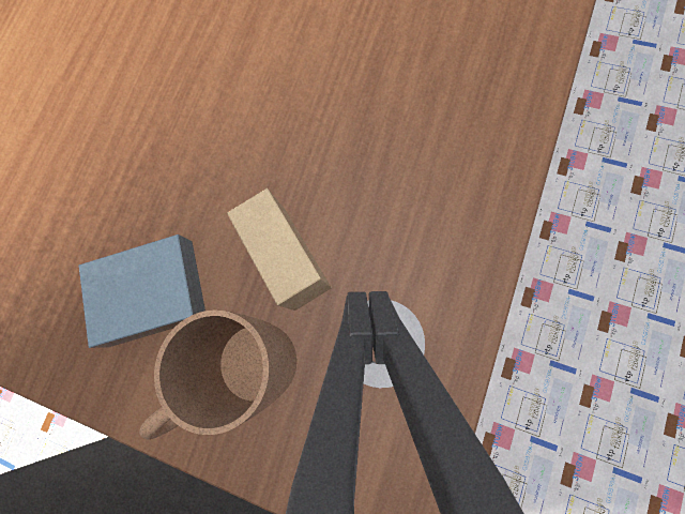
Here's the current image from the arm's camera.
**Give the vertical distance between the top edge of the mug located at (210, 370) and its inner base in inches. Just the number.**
3

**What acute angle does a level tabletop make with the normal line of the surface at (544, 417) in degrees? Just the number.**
90

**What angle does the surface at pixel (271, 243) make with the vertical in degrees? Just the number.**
90

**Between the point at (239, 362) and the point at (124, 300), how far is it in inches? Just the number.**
4

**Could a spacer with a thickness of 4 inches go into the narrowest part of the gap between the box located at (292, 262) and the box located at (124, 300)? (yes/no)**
No.

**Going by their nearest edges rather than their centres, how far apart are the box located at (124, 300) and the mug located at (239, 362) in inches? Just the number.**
1

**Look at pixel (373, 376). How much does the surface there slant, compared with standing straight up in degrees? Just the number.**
90

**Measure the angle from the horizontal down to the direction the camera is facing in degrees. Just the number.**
76

